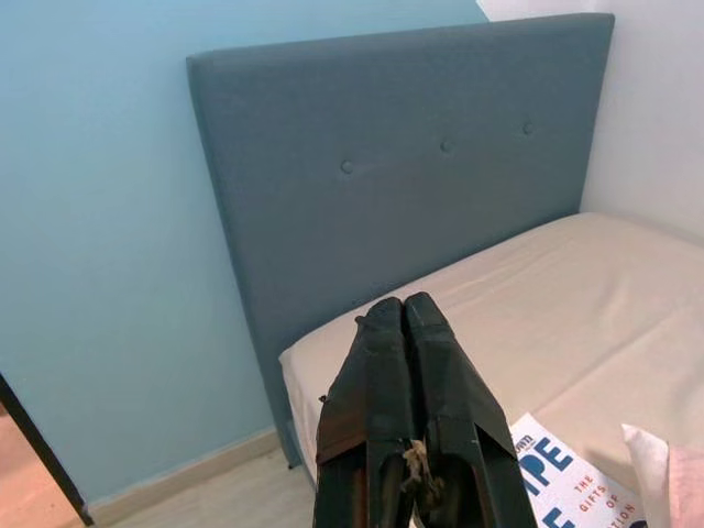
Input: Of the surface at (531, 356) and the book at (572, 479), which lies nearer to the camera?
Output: book at (572, 479)
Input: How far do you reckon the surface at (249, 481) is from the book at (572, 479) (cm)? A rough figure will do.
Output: 78
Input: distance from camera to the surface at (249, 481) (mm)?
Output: 1049
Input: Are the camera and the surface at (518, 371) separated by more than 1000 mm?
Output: nope
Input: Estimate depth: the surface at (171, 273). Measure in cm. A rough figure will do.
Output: 82
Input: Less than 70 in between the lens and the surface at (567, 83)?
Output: yep
